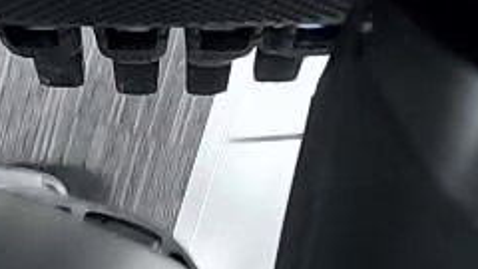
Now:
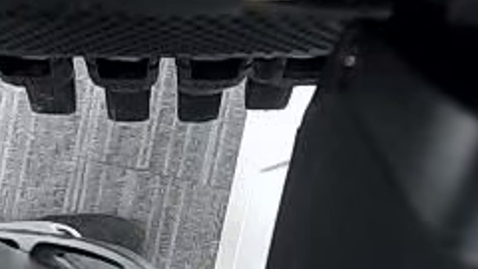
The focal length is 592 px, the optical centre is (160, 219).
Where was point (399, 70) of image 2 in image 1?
on the gripper
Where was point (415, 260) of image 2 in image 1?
on the gripper
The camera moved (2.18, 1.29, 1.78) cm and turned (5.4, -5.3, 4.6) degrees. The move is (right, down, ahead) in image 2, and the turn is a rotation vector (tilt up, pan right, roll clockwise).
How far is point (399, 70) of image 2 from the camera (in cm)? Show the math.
Match in image 1: it moves with the camera, so can't triangulate
Depth ~ 4.9 cm
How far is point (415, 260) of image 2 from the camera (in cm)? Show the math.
Match in image 1: it moves with the camera, so can't triangulate
Depth ~ 4.9 cm
